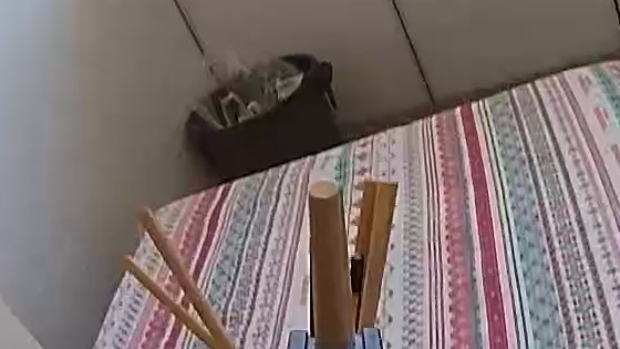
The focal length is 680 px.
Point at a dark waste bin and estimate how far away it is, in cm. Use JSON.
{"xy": [300, 127], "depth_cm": 114.0}
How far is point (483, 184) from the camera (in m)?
0.657
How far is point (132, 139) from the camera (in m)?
1.061
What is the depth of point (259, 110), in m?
1.220
